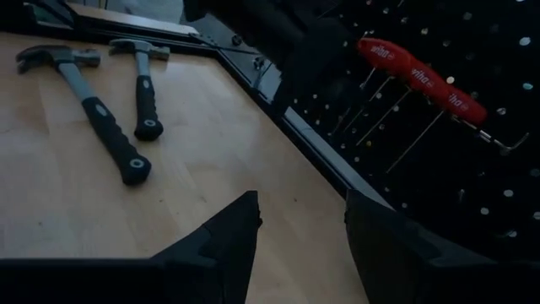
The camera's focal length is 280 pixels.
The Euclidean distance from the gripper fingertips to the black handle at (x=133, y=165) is 24.6cm.
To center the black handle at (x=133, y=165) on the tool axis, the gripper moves 16.0cm to the left and 6.0cm down.
